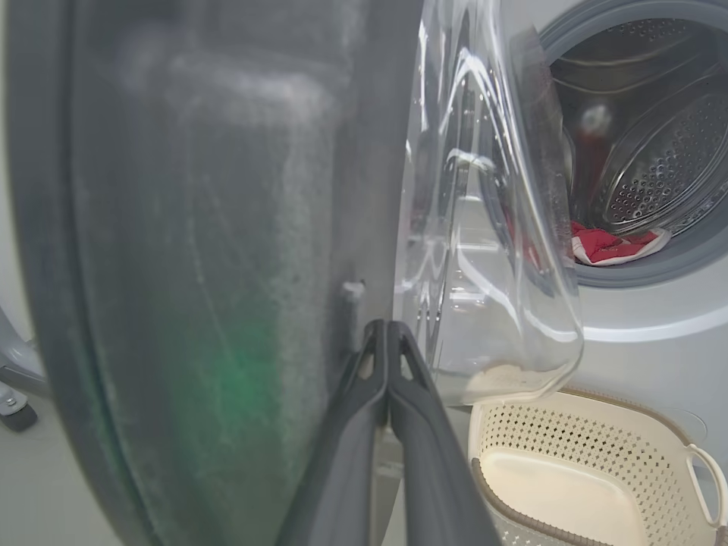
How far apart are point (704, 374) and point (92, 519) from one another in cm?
83.3

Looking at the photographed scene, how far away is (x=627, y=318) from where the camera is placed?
0.464 m

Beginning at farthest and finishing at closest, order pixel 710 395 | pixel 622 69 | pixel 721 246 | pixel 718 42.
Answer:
pixel 622 69 > pixel 710 395 > pixel 721 246 > pixel 718 42

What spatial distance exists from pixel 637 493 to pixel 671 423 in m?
0.127

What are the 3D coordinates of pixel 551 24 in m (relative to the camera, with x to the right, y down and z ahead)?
(0.195, -0.258, 0.380)

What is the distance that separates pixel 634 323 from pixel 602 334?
4.0 centimetres

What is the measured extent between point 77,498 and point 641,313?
0.809 m

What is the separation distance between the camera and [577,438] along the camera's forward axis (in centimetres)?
53.2

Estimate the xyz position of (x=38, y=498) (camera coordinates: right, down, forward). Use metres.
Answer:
(-0.459, 0.317, 0.504)

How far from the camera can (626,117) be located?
2.026ft

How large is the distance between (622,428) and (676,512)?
11.3cm

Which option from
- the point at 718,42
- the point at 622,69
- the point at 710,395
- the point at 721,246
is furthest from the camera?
the point at 622,69

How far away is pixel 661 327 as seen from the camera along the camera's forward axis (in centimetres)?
44.8

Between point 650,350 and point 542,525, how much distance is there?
10.73 inches

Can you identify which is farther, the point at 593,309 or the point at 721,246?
the point at 593,309

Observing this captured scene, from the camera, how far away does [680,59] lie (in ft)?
1.759

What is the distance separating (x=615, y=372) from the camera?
0.489m

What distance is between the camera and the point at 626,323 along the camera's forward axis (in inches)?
18.36

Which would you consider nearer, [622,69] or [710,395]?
[710,395]

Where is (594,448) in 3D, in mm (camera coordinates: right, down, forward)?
(349, 266, 527)

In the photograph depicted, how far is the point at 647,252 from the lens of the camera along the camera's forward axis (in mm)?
446

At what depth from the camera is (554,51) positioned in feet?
1.259

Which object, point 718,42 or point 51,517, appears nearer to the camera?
point 718,42
